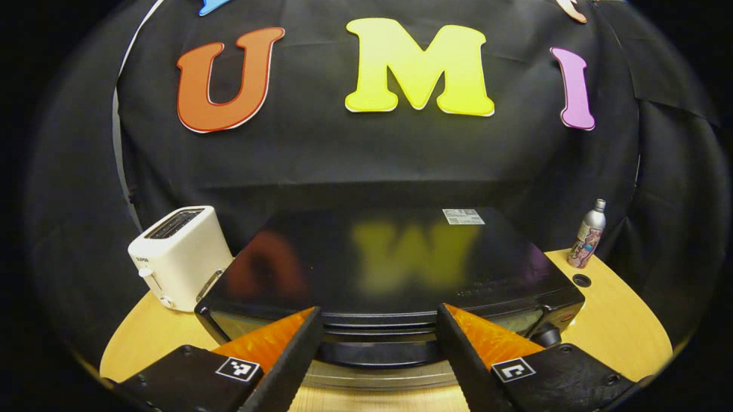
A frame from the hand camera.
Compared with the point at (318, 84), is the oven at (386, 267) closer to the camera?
yes

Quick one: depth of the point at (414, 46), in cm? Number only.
40.6

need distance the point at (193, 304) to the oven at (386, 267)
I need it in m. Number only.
0.367

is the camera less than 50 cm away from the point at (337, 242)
yes

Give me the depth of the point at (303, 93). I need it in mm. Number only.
443

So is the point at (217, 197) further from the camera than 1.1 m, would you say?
no

